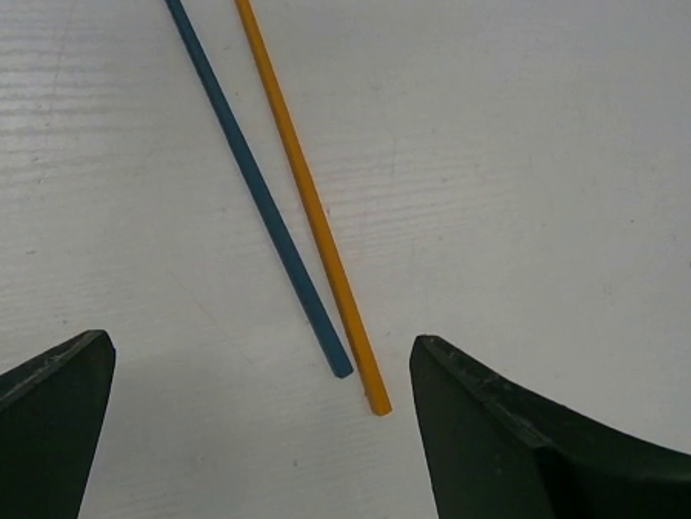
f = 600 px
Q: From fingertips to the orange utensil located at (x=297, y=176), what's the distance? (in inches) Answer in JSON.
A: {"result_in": 3.9}
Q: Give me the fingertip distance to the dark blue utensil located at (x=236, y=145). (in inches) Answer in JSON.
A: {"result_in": 3.9}
